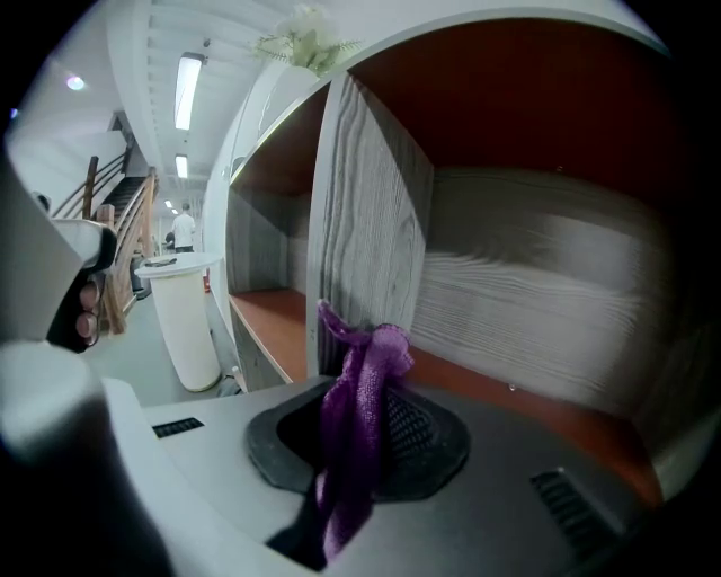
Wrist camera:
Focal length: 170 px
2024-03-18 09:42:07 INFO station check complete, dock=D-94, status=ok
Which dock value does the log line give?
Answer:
The log line gives the dock as D-94.
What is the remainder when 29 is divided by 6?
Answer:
The remainder is 5
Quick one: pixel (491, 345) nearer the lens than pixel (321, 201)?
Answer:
nope
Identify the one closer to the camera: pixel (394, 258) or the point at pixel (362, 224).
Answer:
the point at pixel (362, 224)
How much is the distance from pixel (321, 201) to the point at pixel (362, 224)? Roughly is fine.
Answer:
0.03 meters
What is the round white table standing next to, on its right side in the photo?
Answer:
The round white table is standing next to a wooden shelf unit.
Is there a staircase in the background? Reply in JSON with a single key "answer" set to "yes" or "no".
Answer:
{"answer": "yes"}
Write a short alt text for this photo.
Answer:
A gripper-mounted camera view of a purple cloth in front of a shelf unit, with a bright indoor space behind.
